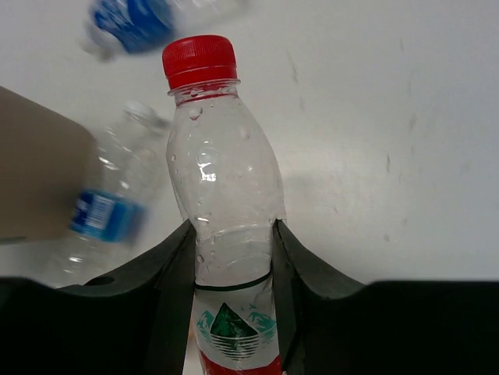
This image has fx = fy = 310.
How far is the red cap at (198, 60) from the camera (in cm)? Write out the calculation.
Physical span: about 3.0 cm
Edges: (164, 66), (234, 54)
Apparent span = sqrt((234 - 164)^2 + (66 - 54)^2) = 71 px
Distance from the camera = focal length * physical span / apparent span = 310 * 3.0 / 71 = 13.1 cm
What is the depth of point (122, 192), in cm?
36.7
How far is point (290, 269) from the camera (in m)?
0.087
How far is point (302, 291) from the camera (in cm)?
6.9
